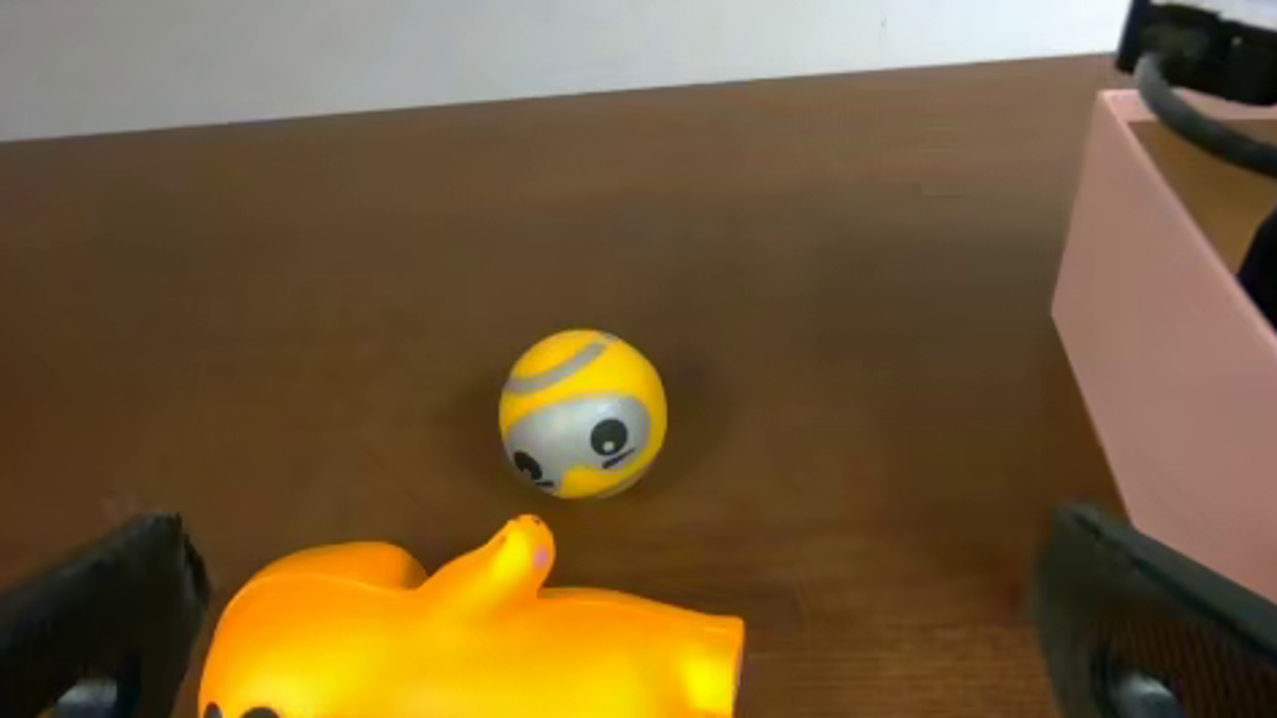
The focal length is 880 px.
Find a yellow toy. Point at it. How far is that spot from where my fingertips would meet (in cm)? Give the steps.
Where the fingertips would meet: at (613, 555), depth ≈ 9.5 cm
Yellow toy: at (356, 648), depth ≈ 21.3 cm
Ahead = object depth - fingertip depth = 21.3 - 9.5 = 11.8 cm
Right of the fingertips ≈ -6.4 cm
Down from the fingertips ≈ 6.5 cm
Total distance = √(ahead² + right² + down²) = √(11.8² + (-6.4)² + 6.5²) = 14.9 cm
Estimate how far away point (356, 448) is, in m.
0.349
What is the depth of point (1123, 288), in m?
0.285
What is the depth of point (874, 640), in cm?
25.9
